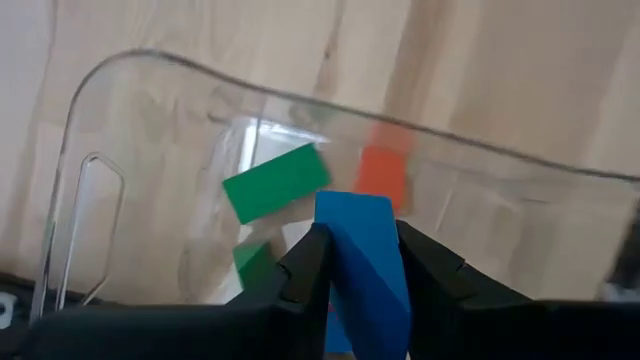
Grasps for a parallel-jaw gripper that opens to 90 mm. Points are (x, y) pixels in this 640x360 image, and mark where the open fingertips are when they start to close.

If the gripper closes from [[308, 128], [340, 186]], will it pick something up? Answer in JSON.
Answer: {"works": false, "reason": "slips"}

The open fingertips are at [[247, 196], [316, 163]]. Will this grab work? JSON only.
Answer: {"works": false, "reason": "too_narrow"}

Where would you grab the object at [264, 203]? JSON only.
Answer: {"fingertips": [[265, 144], [297, 215]]}

